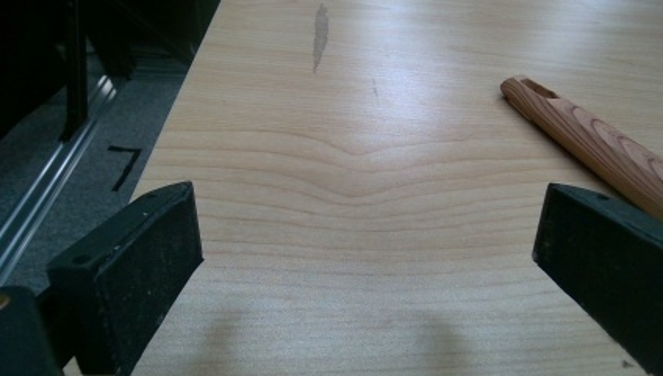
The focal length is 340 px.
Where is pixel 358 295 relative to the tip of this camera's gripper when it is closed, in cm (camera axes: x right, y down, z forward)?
(0.0, 3.5, 0.6)

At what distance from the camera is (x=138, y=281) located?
63 mm

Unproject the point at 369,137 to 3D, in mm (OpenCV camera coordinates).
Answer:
(19, -25, 169)

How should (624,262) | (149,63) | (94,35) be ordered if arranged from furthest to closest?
(149,63)
(94,35)
(624,262)

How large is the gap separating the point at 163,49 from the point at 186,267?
1512 millimetres

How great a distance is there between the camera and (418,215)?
0.14 meters

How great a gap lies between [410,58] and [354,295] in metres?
0.16

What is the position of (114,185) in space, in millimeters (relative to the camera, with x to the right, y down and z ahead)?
(-637, -7, 992)

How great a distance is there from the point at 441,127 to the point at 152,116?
124.0 centimetres

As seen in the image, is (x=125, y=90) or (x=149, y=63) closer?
(x=125, y=90)

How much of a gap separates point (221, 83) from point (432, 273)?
0.15 metres

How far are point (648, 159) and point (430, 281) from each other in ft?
0.37

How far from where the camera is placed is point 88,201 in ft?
3.11

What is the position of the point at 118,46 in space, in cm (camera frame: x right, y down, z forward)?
(-78.3, -52.0, 123.4)

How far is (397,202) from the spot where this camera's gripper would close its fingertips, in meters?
0.04

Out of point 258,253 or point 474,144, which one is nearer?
point 258,253

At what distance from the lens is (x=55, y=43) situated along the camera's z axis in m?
1.02

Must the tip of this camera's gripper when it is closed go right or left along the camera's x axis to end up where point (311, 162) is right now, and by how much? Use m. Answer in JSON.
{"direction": "left", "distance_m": 0.019}

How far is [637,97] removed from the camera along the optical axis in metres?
0.21

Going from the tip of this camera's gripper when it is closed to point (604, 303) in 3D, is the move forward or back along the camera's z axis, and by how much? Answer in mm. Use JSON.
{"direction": "back", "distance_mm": 39}

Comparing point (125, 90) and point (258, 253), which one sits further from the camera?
point (125, 90)

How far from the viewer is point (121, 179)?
1.01 m

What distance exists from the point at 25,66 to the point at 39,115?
276 mm

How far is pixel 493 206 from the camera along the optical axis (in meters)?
0.15

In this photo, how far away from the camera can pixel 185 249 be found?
0.08 meters

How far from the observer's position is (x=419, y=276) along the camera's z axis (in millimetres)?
124

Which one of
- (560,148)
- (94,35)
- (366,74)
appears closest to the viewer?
(560,148)
